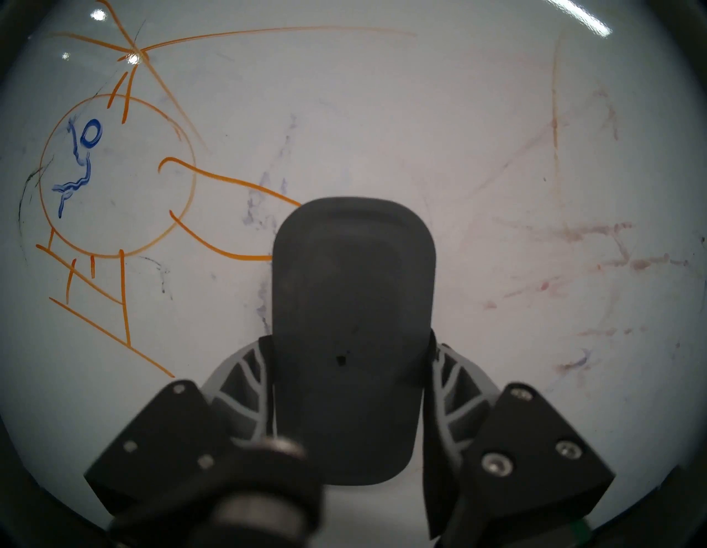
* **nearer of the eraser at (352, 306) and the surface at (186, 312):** the eraser at (352, 306)
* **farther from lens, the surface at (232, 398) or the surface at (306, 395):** the surface at (306, 395)
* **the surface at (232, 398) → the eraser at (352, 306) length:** 0.047 metres
